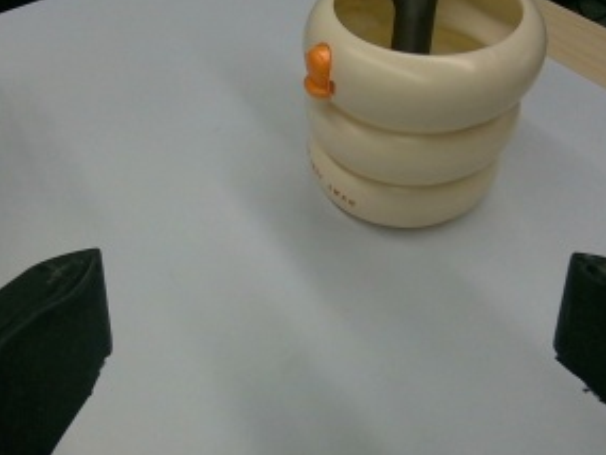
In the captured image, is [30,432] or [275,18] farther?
[275,18]

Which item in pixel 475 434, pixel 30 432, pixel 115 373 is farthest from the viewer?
pixel 115 373

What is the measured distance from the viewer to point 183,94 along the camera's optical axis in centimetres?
33.0

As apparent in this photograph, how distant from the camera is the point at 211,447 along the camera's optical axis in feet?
0.615

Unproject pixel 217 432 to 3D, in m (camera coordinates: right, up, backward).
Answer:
(-0.036, -0.086, -0.191)

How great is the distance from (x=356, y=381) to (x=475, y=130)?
12.0 centimetres

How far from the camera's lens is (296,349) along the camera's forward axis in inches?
8.31

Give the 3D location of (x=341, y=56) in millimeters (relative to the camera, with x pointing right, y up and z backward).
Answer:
(15, 67, -183)

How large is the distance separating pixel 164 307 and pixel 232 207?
0.069 metres

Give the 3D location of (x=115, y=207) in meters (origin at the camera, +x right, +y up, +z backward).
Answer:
(-0.110, 0.012, -0.270)

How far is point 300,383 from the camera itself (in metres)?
0.202

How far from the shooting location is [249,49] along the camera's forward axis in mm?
359

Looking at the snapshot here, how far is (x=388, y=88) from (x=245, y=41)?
0.225 metres

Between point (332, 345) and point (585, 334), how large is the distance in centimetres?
13.8

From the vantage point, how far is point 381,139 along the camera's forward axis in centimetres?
20.0

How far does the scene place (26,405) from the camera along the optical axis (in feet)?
0.199

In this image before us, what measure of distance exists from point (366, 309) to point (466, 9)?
15.3cm

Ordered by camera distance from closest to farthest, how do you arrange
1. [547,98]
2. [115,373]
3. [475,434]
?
1. [475,434]
2. [115,373]
3. [547,98]

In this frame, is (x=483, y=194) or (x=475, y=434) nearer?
(x=475, y=434)

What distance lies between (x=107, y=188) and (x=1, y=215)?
0.064m

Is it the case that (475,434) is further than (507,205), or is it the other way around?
(507,205)

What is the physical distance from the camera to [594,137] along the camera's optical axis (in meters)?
0.283

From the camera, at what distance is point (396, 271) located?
234 millimetres
